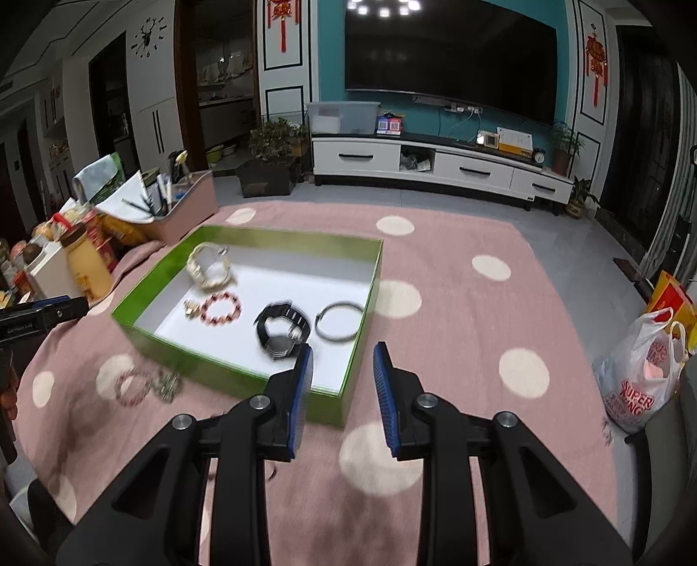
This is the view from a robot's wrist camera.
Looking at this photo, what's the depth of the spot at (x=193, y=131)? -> Its depth is about 206.0 centimetres.
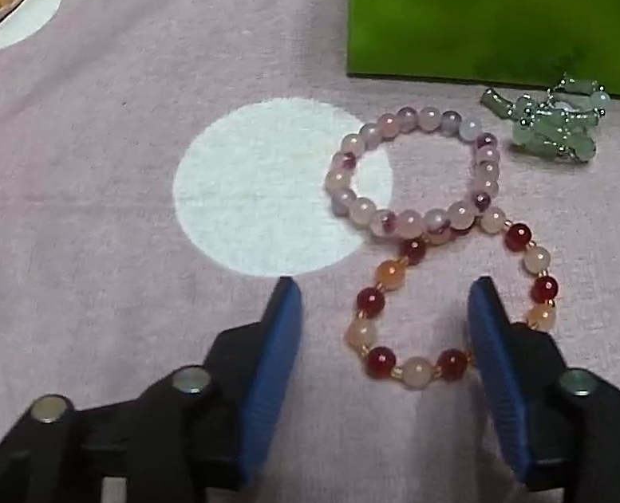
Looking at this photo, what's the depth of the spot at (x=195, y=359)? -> Its depth is about 13.3 centimetres.
